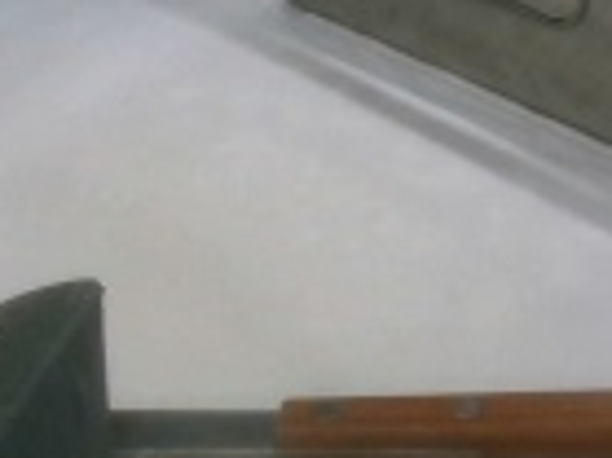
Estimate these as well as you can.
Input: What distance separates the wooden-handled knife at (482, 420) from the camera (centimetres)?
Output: About 18 centimetres.
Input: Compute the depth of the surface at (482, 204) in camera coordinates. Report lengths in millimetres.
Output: About 237 millimetres.
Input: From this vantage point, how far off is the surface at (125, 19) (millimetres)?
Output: About 322 millimetres.
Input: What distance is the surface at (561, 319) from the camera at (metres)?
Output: About 0.21 metres.
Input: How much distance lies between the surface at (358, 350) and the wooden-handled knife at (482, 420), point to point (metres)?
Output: About 0.04 metres.
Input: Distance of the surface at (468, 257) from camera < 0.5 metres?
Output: Yes.
